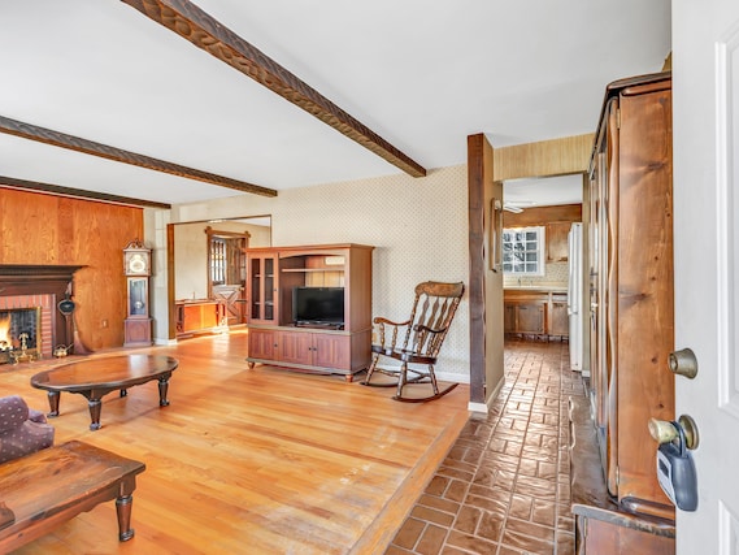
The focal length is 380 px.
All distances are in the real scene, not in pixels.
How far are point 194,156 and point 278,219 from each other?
5.85 feet

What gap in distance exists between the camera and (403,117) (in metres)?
3.17

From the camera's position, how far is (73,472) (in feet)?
5.56

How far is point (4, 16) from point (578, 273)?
5114 mm

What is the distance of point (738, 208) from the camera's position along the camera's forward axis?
0.64m

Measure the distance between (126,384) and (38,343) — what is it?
3841 mm

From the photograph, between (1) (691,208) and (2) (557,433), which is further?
(2) (557,433)

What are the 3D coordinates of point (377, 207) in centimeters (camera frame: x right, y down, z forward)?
(10, -93, 505)

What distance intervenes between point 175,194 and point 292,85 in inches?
179

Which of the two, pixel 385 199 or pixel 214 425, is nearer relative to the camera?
pixel 214 425

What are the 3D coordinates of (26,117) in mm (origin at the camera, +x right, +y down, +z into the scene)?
(-2754, -1284, 3096)

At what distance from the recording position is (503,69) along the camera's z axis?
2.43 m

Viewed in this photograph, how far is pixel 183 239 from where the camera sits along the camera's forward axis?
8.39m

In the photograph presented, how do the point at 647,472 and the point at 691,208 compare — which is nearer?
the point at 691,208

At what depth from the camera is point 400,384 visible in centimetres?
390

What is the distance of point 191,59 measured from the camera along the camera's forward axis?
2285mm

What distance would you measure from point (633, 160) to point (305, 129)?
8.96 feet

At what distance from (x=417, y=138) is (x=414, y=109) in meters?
0.64

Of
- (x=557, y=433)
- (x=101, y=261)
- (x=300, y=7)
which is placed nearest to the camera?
(x=300, y=7)

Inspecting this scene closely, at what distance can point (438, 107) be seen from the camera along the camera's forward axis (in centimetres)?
296

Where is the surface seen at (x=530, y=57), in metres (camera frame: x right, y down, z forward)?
(0.97, -1.32, 2.29)

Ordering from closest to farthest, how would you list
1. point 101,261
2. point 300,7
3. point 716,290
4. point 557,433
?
point 716,290 → point 300,7 → point 557,433 → point 101,261

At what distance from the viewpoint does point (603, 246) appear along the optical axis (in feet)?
5.35
